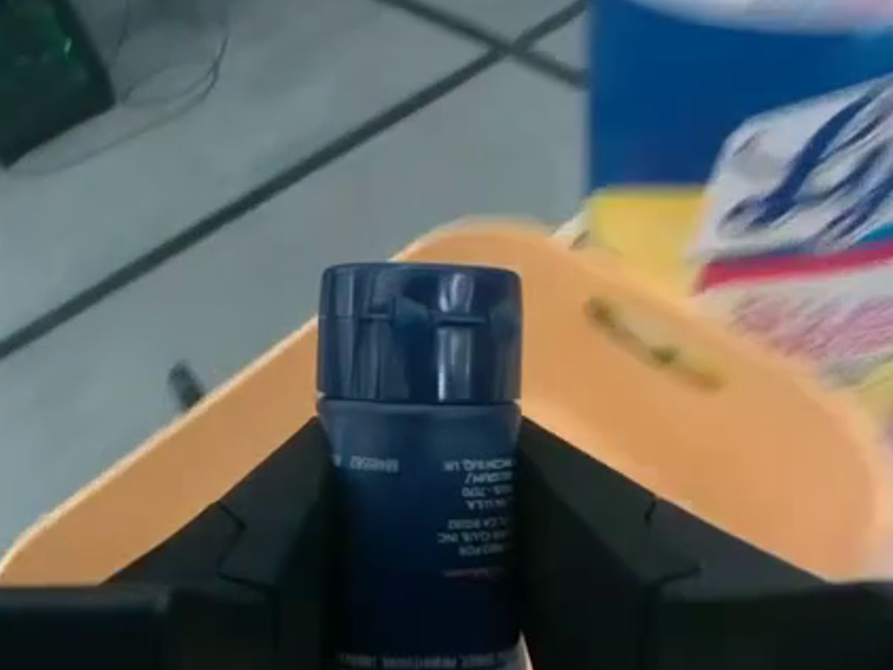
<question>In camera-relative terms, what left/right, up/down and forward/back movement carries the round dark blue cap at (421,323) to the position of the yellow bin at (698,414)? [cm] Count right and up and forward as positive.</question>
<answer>(+9.3, -2.9, +11.6)</answer>
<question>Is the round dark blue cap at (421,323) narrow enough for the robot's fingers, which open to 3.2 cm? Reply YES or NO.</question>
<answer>YES.</answer>
